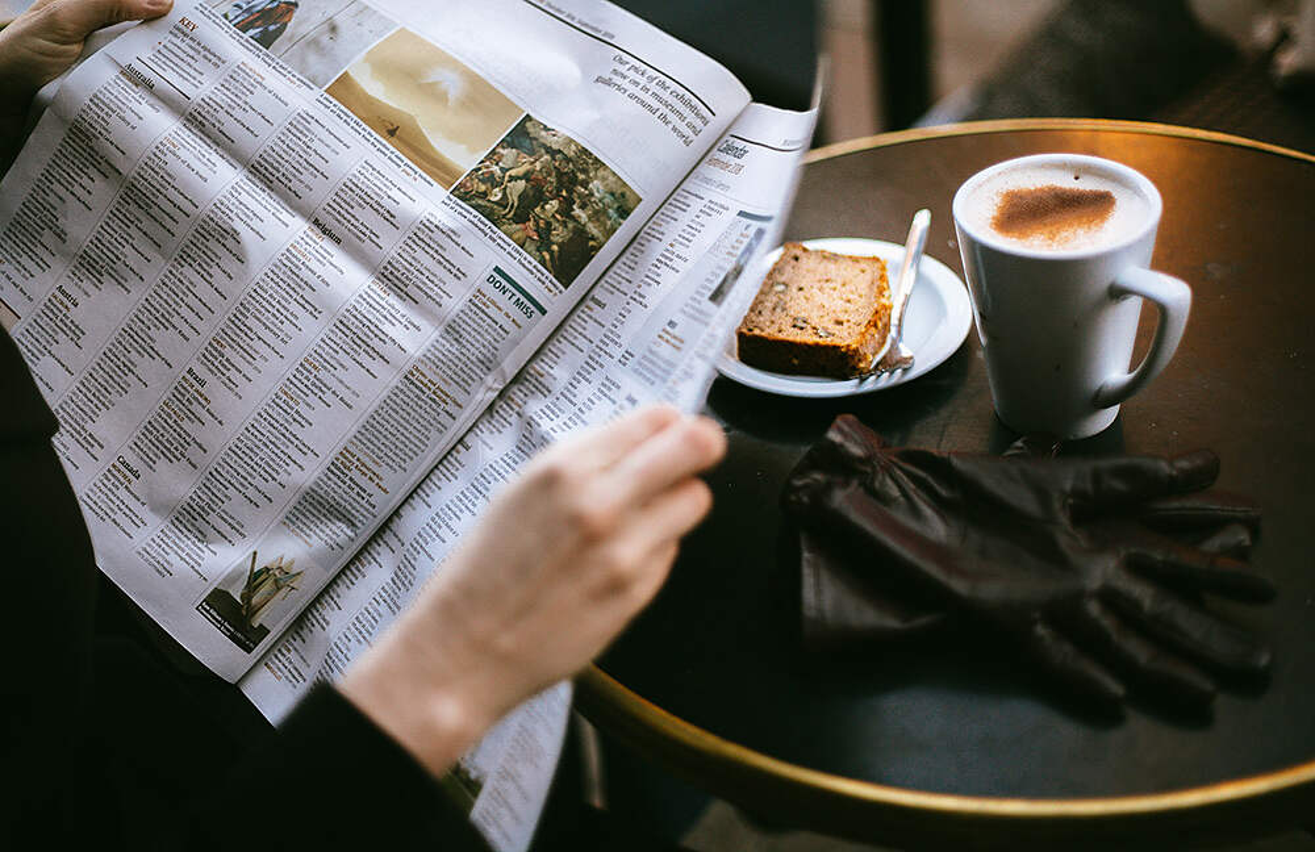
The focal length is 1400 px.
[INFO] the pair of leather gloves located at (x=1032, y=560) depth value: 561mm.
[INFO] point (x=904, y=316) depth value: 713mm.
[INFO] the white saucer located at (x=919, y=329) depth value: 711mm.
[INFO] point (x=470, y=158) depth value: 650mm.
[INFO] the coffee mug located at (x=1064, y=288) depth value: 601mm.
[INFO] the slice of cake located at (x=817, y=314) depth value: 699mm.
